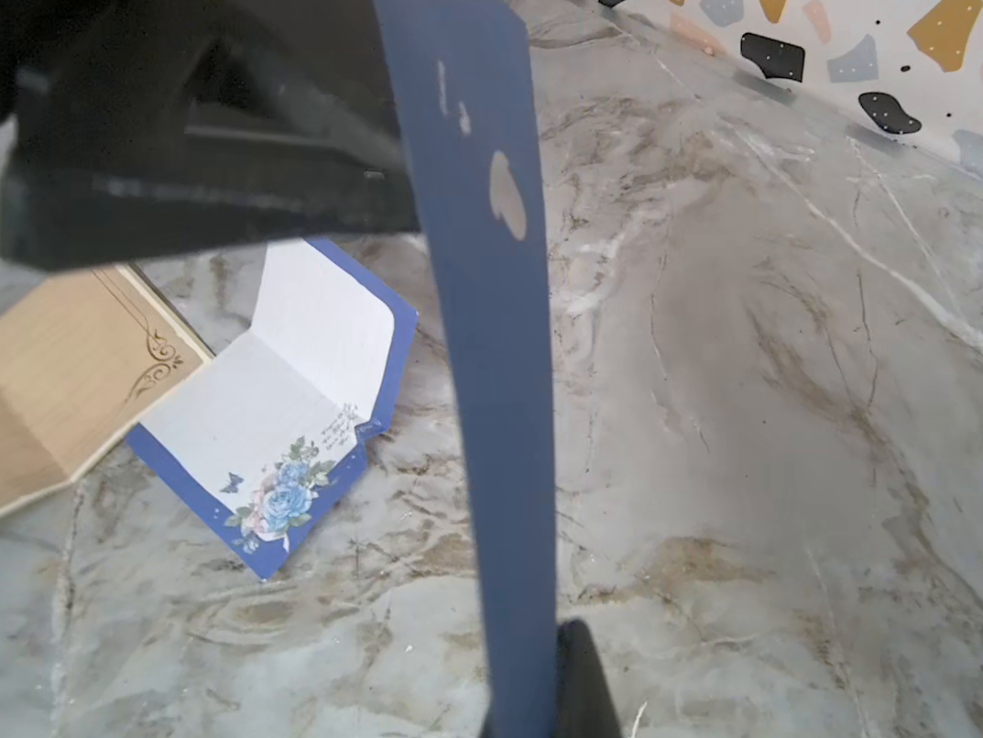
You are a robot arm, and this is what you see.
**Question:** Rotate the picture 90 degrees anticlockwise: which edge, top or bottom, is the white blue-edged card seen at <254, 442> now closer to?
**Answer:** bottom

**Question:** Should the camera pan left to bring the white blue-edged card seen at <254, 442> to the centre of the shot?
**Answer:** yes

